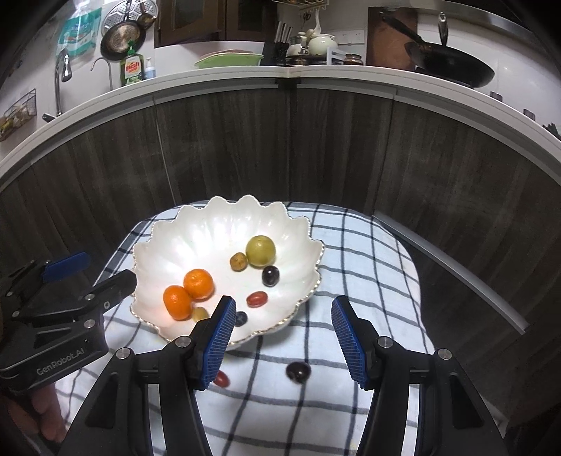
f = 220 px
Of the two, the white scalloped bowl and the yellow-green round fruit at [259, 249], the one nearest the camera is the yellow-green round fruit.
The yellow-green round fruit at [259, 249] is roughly 4.5 cm across.
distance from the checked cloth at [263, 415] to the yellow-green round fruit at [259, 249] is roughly 22.5 cm
